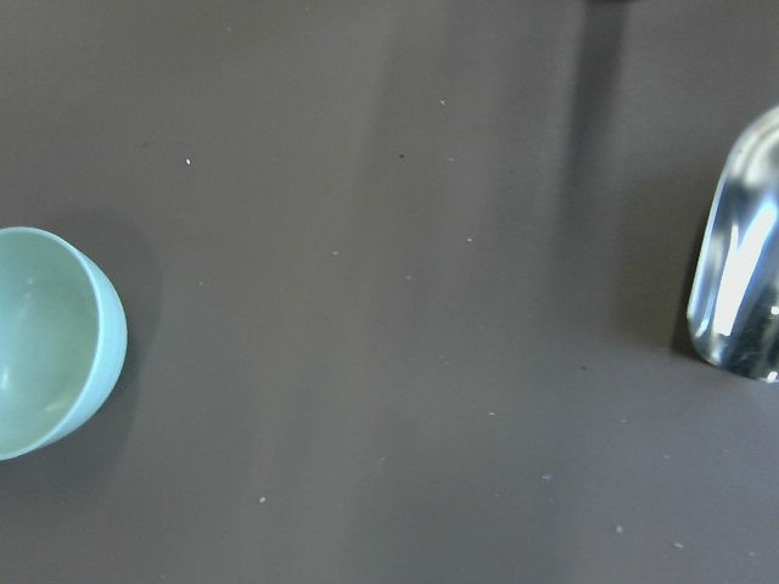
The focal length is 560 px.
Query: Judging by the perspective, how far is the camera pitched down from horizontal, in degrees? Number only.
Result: 74
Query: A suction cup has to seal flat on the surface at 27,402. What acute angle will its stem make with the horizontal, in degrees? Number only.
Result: 66
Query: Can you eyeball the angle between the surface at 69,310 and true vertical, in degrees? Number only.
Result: 79
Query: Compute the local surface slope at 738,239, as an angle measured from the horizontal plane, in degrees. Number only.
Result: 18
